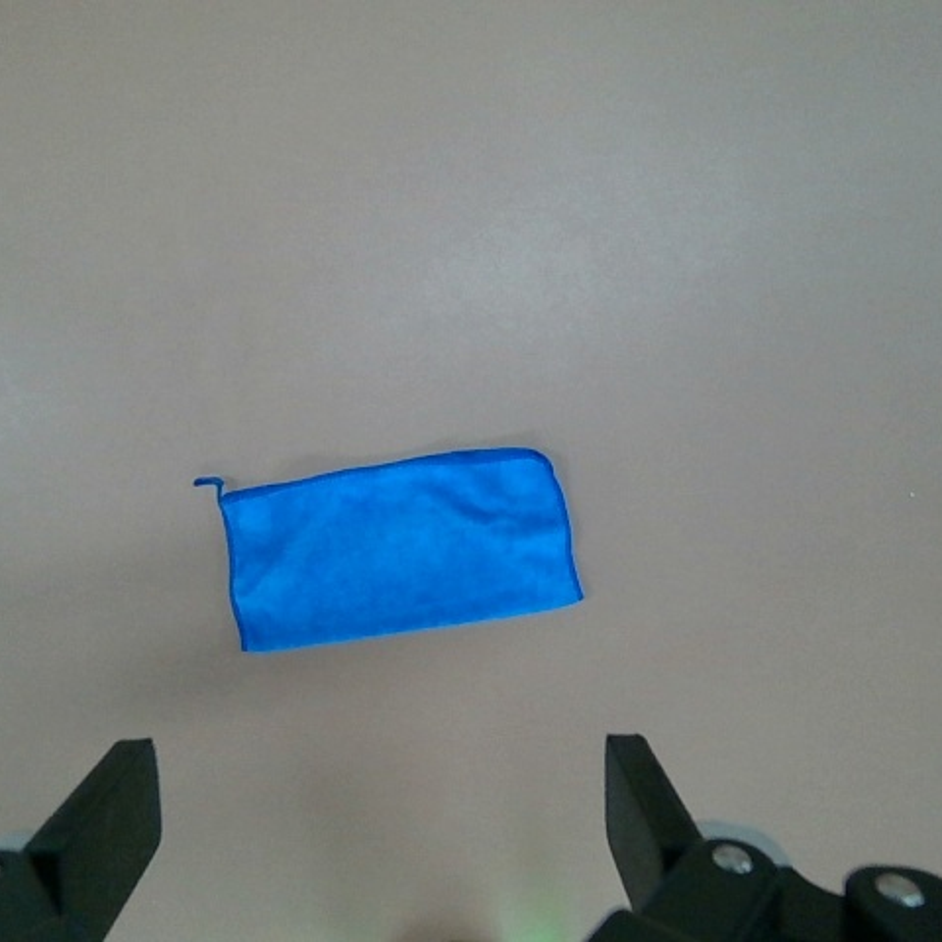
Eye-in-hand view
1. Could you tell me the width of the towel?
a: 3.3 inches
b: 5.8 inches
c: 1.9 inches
b: 5.8 inches
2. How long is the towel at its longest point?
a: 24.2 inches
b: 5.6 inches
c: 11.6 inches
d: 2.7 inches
c: 11.6 inches
